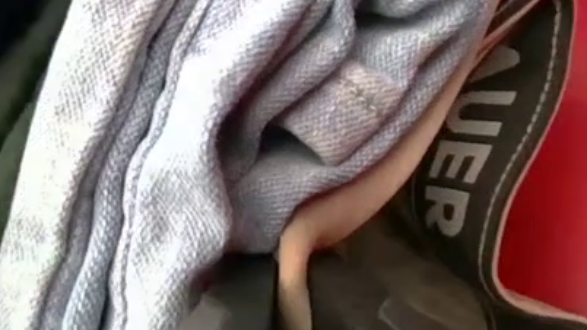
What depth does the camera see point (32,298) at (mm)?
That's 81 mm.
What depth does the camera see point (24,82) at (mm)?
That's 102 mm.
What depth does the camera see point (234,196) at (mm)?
That's 86 mm.
